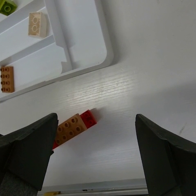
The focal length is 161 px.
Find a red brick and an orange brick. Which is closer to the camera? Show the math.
Red brick: pixel (89, 117), depth ~ 30.2 cm
Orange brick: pixel (7, 79), depth ~ 38.6 cm
Comparison: 30.2 < 38.6
Closer: red brick
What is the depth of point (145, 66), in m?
0.28
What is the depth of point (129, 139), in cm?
30.6
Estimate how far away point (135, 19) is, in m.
0.28
